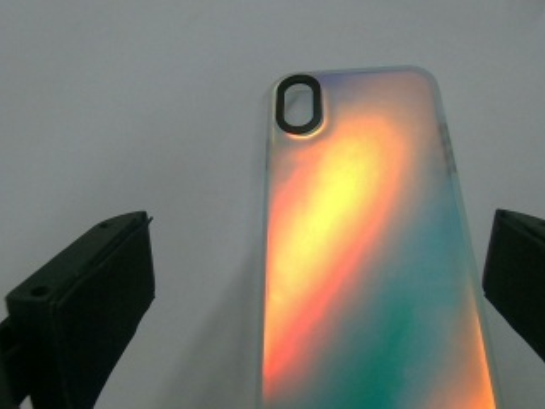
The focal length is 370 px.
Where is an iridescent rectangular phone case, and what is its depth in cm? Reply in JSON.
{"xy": [373, 339], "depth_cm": 12.7}
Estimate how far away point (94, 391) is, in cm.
6.8
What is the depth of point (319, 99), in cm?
17.0
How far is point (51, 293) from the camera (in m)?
0.059
